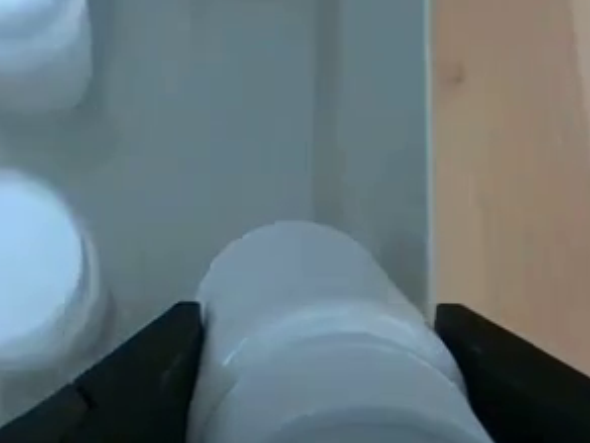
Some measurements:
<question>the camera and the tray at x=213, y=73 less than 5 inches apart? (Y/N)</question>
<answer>N</answer>
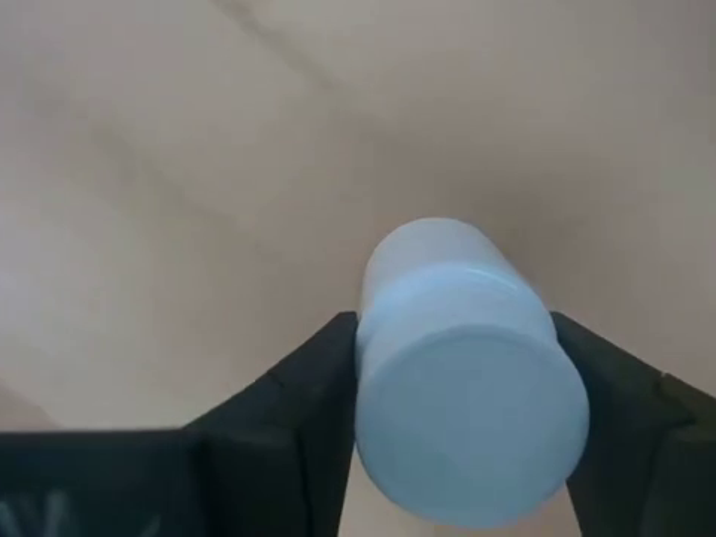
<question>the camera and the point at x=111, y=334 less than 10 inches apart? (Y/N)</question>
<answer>Y</answer>
